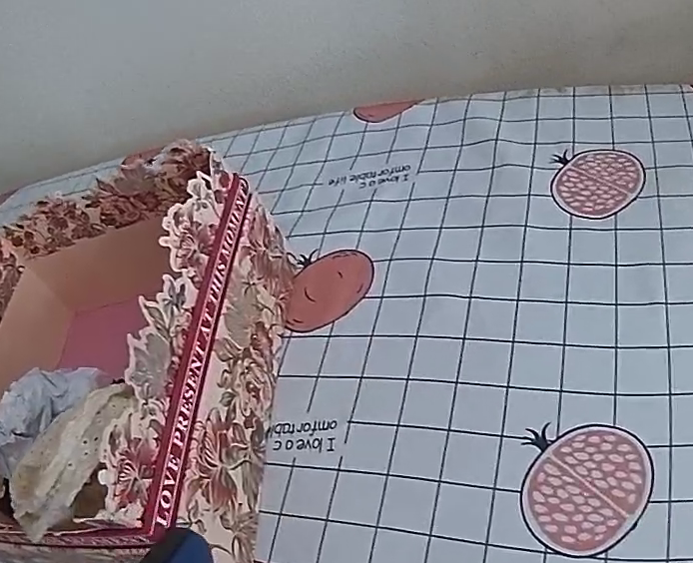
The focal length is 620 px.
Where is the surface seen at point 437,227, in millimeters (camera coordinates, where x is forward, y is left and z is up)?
(415, -62, 37)

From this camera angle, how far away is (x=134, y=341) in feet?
0.875

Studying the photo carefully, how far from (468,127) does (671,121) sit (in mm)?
159

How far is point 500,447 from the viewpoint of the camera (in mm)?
299

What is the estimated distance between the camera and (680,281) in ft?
1.044

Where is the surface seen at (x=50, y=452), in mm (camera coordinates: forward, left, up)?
(236, 130, -68)

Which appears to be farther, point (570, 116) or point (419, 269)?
point (570, 116)

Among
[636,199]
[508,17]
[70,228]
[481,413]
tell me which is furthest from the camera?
[508,17]

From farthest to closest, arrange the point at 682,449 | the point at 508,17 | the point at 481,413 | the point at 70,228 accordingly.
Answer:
the point at 508,17, the point at 70,228, the point at 481,413, the point at 682,449

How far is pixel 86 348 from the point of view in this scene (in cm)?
47.8

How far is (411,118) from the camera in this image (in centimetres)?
50.7

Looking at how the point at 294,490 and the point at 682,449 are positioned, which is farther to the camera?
the point at 294,490

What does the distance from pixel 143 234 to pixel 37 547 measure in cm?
23.2

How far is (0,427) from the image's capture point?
310mm

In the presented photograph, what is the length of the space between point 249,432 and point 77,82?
55.9 centimetres

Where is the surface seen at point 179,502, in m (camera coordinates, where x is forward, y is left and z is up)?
(0.264, 0.080, -0.099)

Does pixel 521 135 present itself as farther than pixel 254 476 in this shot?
Yes

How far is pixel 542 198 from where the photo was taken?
397 mm

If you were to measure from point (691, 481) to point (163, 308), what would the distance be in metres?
0.271

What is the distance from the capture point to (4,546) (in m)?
0.299

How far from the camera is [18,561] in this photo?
1.134 feet

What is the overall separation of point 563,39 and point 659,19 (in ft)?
0.288

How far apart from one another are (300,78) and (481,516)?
47.7 cm
